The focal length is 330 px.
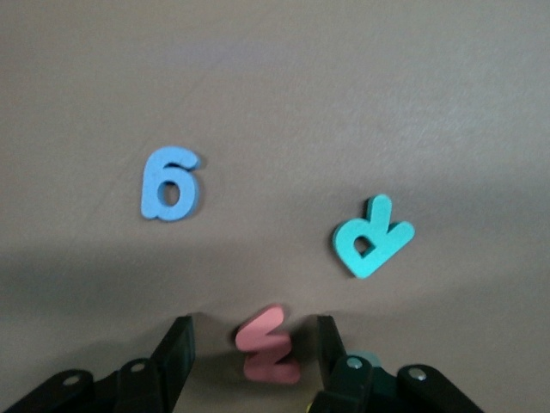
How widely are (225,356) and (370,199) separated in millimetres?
101

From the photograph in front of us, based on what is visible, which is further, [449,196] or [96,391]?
[449,196]

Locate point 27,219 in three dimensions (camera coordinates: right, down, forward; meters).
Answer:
(-0.118, 0.006, 0.155)

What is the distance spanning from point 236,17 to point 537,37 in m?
0.144

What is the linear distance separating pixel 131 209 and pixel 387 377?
0.128 m

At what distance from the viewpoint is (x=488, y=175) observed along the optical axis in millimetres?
159

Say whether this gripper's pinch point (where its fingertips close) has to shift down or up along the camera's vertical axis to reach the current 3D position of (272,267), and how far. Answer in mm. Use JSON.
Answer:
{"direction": "up", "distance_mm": 32}

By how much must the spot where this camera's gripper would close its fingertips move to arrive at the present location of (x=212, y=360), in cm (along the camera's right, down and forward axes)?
(-2.0, 1.3, -0.6)

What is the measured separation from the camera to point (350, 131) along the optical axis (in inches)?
6.20

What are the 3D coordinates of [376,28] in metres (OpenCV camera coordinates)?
(0.048, -0.085, 0.157)

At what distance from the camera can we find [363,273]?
0.497 ft

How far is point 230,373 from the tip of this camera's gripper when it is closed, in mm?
23

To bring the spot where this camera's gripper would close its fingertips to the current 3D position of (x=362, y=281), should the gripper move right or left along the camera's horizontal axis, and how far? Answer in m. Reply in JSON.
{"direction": "right", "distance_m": 0.052}

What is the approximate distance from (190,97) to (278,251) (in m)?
0.084

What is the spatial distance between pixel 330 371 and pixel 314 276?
0.046 metres

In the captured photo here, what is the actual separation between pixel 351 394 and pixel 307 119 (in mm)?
114

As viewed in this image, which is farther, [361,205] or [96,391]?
[361,205]

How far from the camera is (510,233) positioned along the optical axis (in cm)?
15.9

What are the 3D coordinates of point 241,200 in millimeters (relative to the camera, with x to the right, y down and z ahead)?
(-17, -4, 157)

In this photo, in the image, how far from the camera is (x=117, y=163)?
6.12 inches

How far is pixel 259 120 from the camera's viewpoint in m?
0.157

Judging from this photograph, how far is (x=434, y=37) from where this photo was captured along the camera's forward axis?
15.8 cm

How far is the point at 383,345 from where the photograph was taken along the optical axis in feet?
0.522

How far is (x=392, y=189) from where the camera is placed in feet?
0.519
